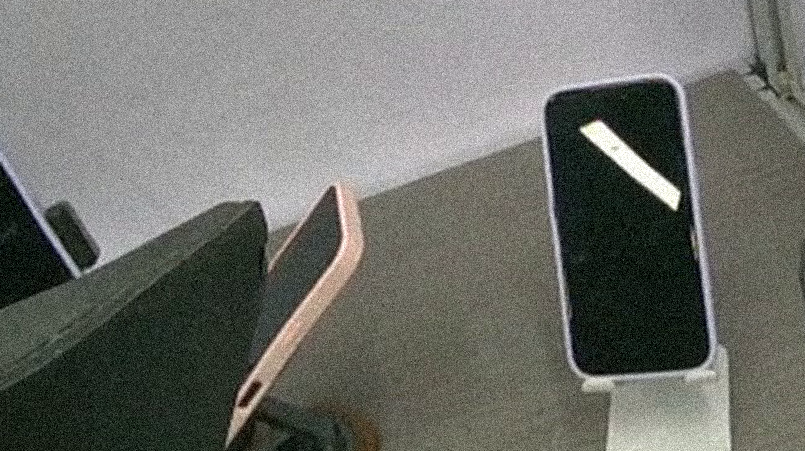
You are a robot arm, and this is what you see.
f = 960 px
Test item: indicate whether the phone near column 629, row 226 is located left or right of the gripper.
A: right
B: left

A: right

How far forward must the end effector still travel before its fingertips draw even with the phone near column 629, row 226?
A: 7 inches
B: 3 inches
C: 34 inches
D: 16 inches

A: 7 inches

